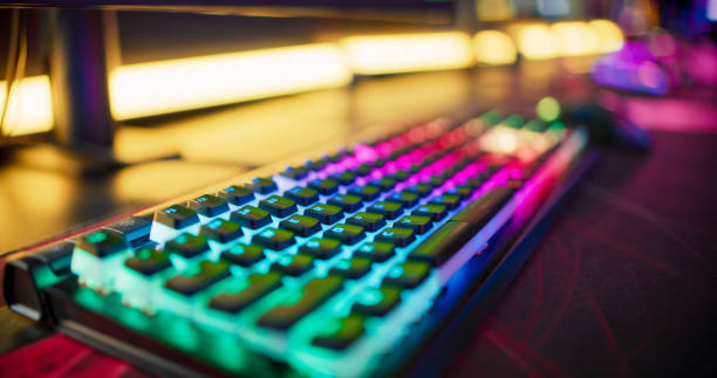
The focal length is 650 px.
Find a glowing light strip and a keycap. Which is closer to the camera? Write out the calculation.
Glowing light strip: at (225, 78), depth ≈ 68.6 cm
Keycap: at (301, 302), depth ≈ 26.2 cm
Depths: 26.2 < 68.6
Answer: keycap
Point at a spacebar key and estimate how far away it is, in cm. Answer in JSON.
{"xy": [461, 228], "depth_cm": 33.3}
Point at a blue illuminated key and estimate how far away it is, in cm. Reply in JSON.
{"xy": [220, 231], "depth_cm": 30.6}
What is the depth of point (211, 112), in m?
0.685
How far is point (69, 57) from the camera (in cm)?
47.0
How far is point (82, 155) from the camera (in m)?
0.485
